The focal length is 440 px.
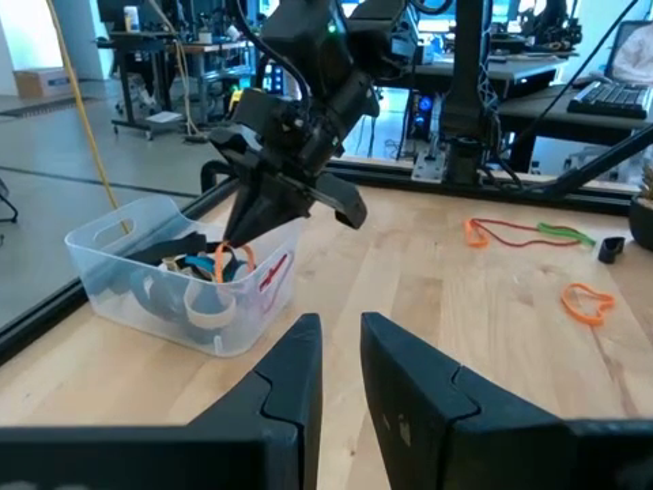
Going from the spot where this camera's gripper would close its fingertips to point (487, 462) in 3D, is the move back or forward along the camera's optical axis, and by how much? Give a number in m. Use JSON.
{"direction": "back", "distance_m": 0.061}

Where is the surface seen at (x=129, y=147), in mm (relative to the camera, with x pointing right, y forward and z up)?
(-1846, 4008, 911)

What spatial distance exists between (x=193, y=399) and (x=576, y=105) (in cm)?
114.7

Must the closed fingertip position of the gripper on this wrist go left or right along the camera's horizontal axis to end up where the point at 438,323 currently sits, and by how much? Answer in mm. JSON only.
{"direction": "right", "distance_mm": 105}

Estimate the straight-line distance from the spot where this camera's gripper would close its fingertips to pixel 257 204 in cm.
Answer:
30.5

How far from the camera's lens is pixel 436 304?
18.24 inches

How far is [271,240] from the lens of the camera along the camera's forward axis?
47.3cm

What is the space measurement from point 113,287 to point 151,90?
4866 millimetres

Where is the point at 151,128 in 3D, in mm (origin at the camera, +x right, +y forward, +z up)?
(-1757, 4305, 1166)

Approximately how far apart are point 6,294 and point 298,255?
74.70 inches

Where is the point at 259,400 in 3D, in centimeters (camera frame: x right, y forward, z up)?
(-1.0, 6.2, -2.2)

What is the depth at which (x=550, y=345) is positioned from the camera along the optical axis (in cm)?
41.0

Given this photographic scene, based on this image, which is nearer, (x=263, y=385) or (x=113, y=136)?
(x=263, y=385)

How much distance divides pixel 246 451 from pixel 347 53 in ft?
1.336

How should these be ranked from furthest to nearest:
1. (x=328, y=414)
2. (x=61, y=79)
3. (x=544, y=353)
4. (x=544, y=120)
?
(x=61, y=79)
(x=544, y=120)
(x=544, y=353)
(x=328, y=414)

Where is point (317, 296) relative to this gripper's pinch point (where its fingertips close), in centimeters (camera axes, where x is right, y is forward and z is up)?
(-1.3, 35.7, -3.4)

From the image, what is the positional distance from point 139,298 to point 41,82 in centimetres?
622.8

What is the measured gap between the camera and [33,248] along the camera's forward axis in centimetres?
222.7

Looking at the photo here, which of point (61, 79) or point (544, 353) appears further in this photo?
point (61, 79)

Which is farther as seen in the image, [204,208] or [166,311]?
[204,208]

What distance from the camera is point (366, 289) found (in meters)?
0.482

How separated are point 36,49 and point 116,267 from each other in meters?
6.292

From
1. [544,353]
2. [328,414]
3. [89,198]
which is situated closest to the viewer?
[328,414]

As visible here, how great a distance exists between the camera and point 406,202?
2.349 feet

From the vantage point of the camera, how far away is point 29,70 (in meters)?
5.093

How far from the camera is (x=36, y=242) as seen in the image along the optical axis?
2275 millimetres

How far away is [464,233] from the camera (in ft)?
2.025
